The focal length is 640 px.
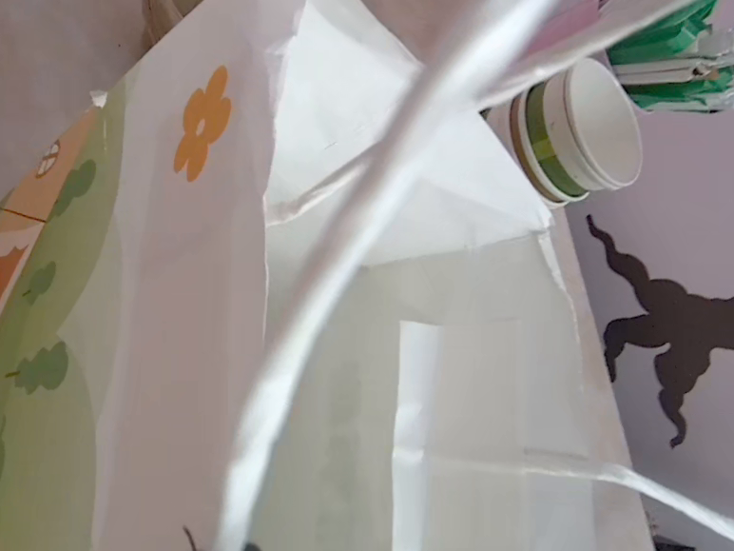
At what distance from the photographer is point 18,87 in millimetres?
343

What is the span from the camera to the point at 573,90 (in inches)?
18.21

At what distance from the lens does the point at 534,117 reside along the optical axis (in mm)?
476

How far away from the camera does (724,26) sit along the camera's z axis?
75.2cm

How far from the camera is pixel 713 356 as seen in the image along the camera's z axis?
79.2 centimetres

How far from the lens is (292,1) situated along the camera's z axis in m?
0.137
